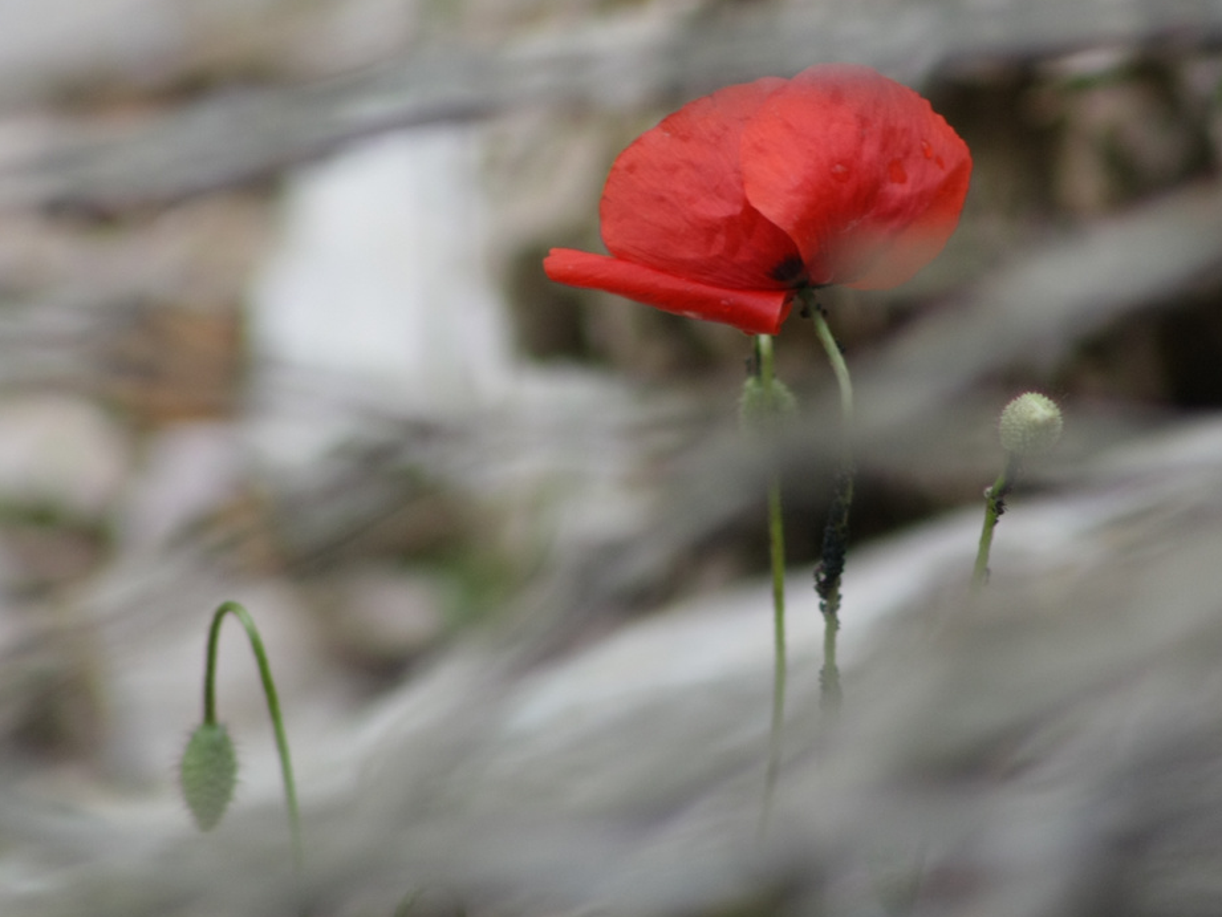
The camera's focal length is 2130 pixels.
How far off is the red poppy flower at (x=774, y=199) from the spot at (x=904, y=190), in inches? 0.8 inches
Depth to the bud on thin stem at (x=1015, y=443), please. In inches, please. 10.7 inches
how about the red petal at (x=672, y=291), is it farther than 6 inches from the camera yes
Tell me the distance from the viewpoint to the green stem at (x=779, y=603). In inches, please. 12.4 inches
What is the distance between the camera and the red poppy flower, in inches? 11.9 inches
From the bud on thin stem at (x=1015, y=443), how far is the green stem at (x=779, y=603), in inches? 2.3 inches
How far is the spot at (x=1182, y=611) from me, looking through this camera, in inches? 11.9 inches
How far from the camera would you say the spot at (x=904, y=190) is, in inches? 12.3 inches
